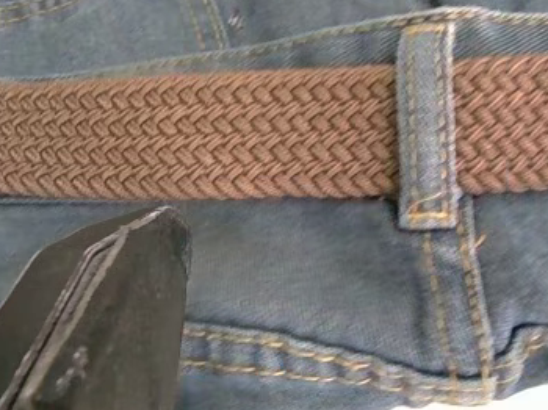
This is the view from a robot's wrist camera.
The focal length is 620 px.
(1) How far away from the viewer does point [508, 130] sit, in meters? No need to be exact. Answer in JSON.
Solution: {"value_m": 0.13}
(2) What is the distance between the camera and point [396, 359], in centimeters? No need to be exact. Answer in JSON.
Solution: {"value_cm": 13}
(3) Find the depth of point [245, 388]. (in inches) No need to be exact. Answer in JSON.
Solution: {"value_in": 5}
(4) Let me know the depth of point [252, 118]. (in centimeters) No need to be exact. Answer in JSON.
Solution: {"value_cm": 14}
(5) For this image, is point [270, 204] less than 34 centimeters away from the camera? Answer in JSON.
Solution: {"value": true}
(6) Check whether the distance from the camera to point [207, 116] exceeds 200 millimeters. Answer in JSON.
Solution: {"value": false}
